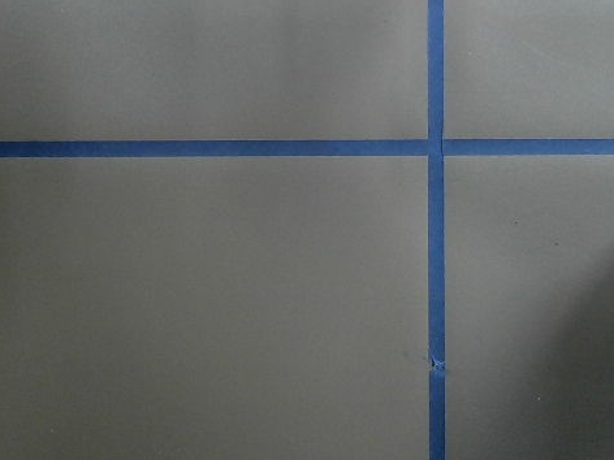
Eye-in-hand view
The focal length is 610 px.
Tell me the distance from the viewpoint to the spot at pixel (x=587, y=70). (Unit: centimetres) It's roughly 36.2 cm from the lens.
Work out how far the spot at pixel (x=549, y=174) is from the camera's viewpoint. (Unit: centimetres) Its depth is about 36.5 cm.
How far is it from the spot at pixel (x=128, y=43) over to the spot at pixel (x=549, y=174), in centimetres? Around 27.1 cm, point to point.
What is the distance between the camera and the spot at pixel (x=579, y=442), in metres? 0.368 m, roughly.
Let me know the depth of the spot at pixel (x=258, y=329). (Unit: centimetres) It's about 37.4 cm away.
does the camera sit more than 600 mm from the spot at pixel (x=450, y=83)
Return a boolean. false
